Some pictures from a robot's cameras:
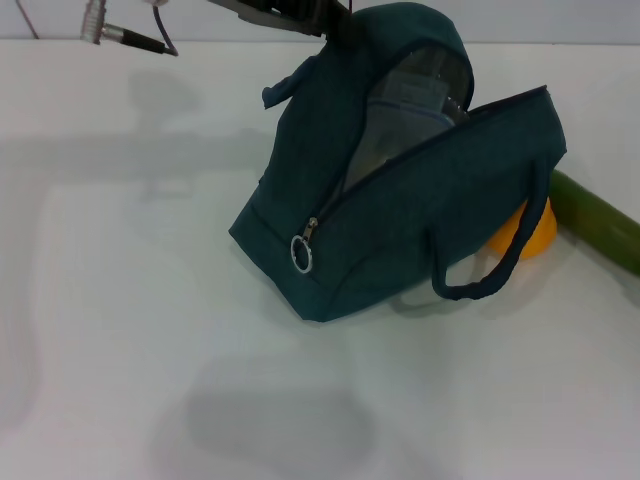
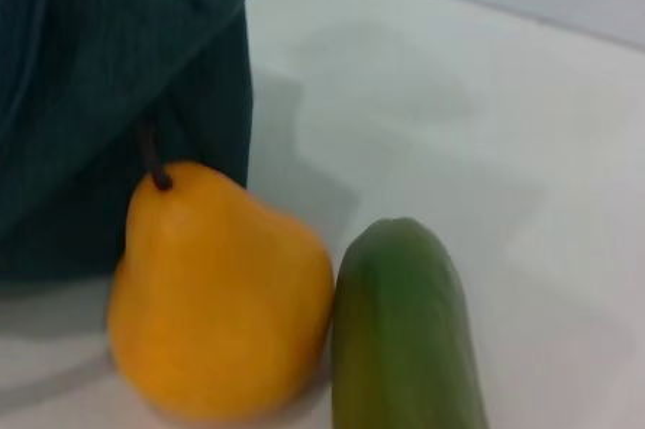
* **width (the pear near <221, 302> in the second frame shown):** 0.07 m.
